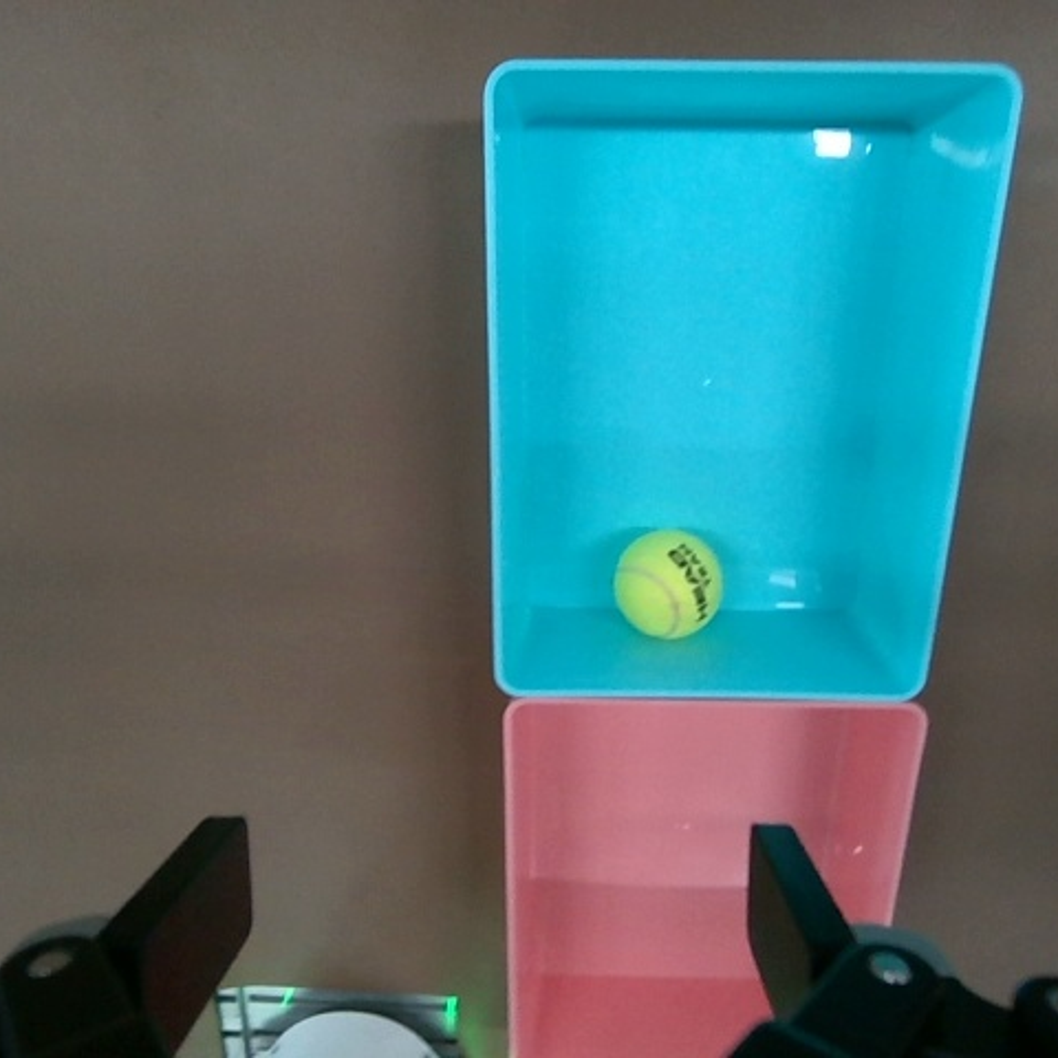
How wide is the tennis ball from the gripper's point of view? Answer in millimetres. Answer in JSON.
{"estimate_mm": 65}
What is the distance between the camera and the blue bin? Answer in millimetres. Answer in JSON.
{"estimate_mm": 477}
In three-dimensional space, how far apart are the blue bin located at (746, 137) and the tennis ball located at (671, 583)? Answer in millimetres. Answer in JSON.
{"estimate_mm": 256}
